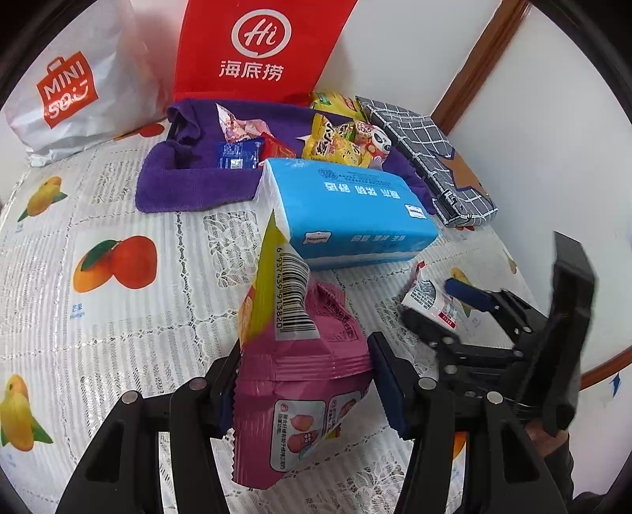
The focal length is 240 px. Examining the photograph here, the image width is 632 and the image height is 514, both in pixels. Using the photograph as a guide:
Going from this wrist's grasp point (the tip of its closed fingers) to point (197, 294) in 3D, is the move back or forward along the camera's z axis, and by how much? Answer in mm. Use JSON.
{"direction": "forward", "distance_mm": 33}

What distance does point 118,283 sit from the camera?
0.467 feet

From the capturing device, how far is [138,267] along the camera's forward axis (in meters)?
0.155

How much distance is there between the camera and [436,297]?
204 millimetres

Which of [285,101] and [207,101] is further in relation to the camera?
[285,101]

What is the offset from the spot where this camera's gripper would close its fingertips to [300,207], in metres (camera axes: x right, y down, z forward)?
(-0.007, -0.080, 0.029)

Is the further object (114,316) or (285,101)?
(285,101)

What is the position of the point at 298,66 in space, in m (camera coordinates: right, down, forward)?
(-0.020, -0.319, 0.271)

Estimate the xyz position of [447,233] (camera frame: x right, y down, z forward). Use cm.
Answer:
(21.0, -6.3, 32.9)

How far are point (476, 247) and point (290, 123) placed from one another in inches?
14.68

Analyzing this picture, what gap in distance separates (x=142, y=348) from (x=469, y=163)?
0.808 metres

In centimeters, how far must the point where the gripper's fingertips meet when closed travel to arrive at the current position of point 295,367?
5.2

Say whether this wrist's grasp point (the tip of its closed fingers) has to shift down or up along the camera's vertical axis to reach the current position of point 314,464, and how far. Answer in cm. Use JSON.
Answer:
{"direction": "down", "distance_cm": 8.9}

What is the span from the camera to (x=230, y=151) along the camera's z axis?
8.61 inches

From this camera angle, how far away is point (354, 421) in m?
0.146

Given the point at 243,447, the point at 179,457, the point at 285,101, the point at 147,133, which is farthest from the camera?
the point at 285,101

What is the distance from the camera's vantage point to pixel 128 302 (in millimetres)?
140

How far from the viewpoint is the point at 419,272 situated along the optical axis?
8.96 inches

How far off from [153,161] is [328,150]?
0.610ft

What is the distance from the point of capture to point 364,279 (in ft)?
0.728

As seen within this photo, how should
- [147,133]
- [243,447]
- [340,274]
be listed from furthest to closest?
[147,133] > [340,274] > [243,447]

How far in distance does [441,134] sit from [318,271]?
1.809 ft

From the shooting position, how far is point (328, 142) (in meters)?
0.245

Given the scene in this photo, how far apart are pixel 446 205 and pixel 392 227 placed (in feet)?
0.723

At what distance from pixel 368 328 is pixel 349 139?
0.263 m

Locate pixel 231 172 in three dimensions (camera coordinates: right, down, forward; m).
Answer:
(-0.070, -0.089, 0.191)

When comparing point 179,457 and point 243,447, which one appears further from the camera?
point 243,447
